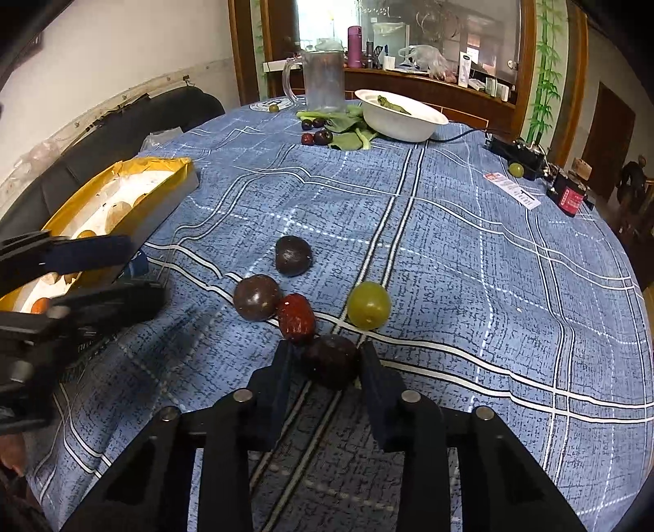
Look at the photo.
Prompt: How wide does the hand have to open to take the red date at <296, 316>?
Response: 1.9 cm.

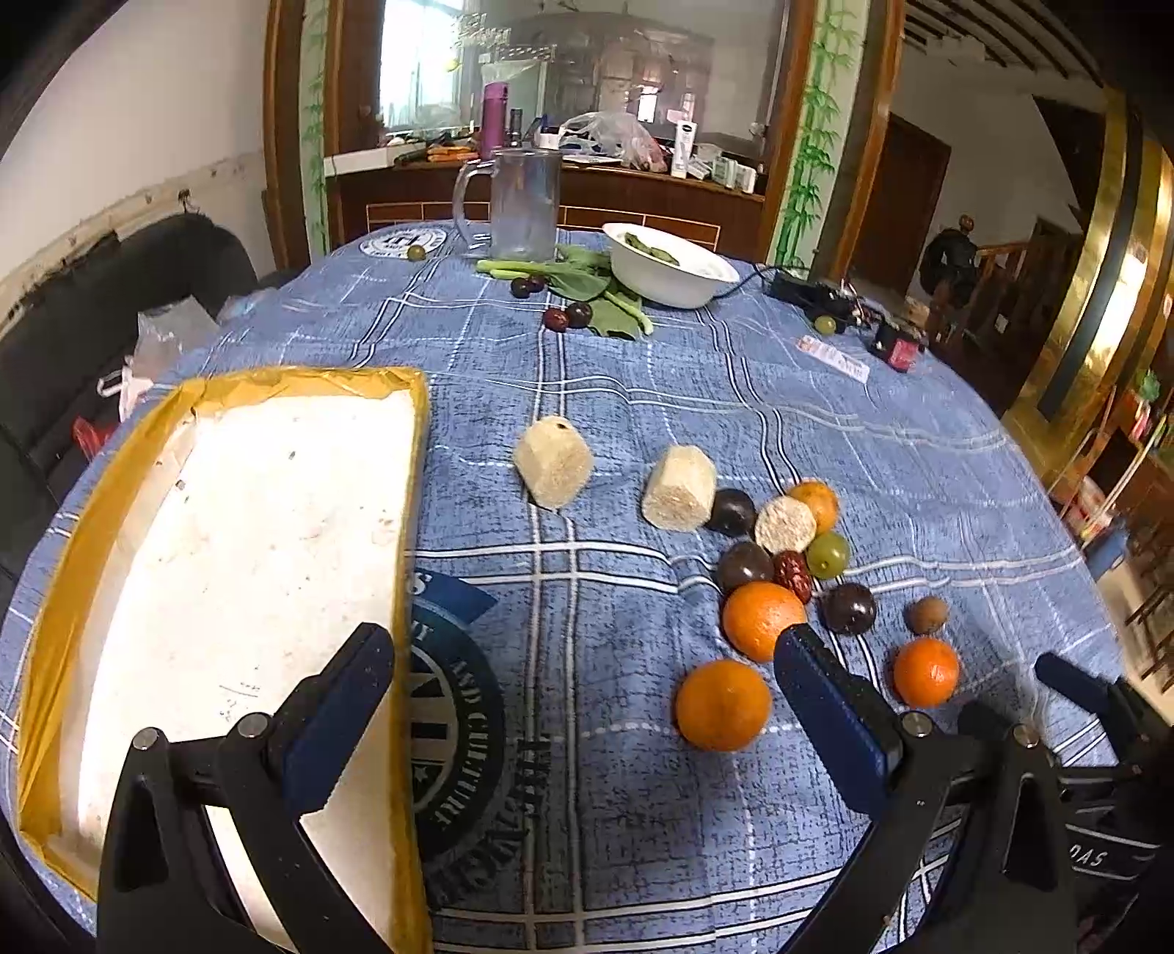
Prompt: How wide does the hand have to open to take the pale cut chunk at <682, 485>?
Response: 3.4 cm.

